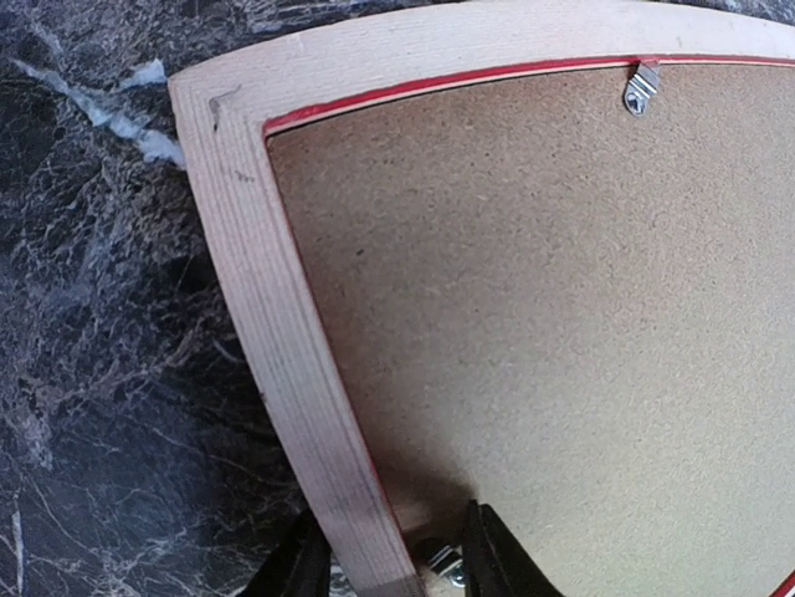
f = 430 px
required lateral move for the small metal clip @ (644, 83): right
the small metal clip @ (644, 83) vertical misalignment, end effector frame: 103 millimeters up
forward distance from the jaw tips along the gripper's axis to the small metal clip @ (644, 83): 42 millimeters
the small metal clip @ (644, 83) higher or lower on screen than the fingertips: higher
